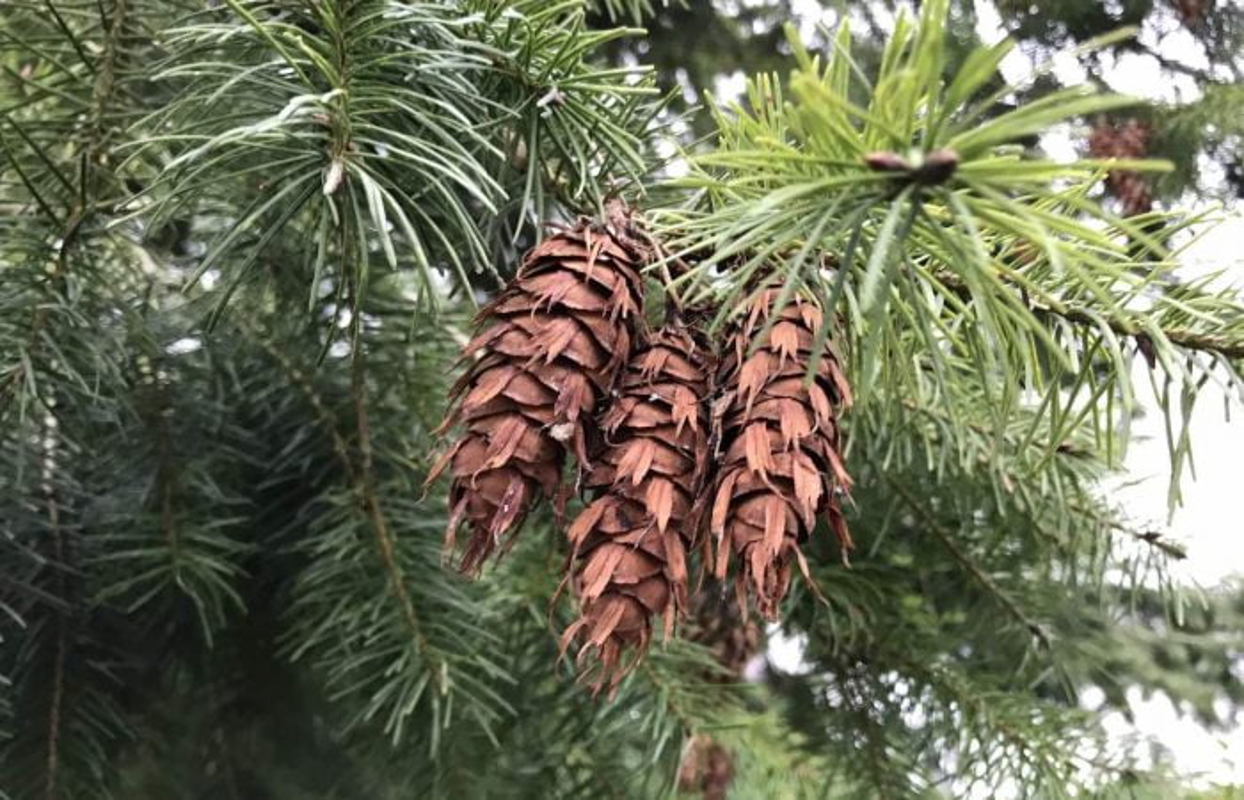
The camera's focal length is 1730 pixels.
How long is the pine cone at x=644, y=502 in reality? [mm] Answer: 71
Does the cluster of pine cones have a width larger than 60 mm? Answer: yes
What's the depth of the cluster of pine cones in this frame? [mm] Answer: 337
